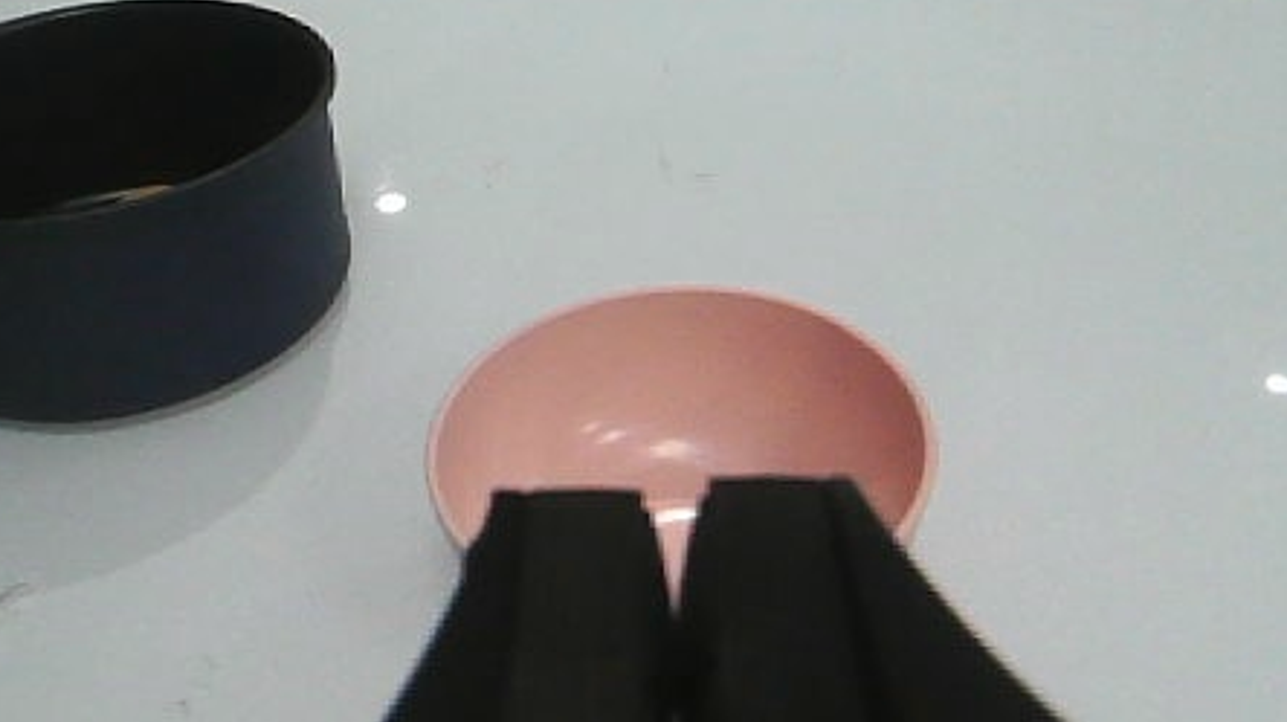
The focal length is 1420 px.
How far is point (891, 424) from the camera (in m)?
0.391
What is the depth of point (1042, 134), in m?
0.629
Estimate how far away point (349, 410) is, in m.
0.481
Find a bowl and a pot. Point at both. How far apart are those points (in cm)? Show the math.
Bowl: pixel (659, 392), depth ~ 43.9 cm
Pot: pixel (117, 134), depth ~ 58.9 cm
Difference across the image ~ 23.7 cm
Depth difference = 58.9 - 43.9 = 15.0 cm
Total distance = sqrt(difference across the image**2 + depth difference**2) = sqrt(23.7**2 + 15.0**2) = 28.0 cm
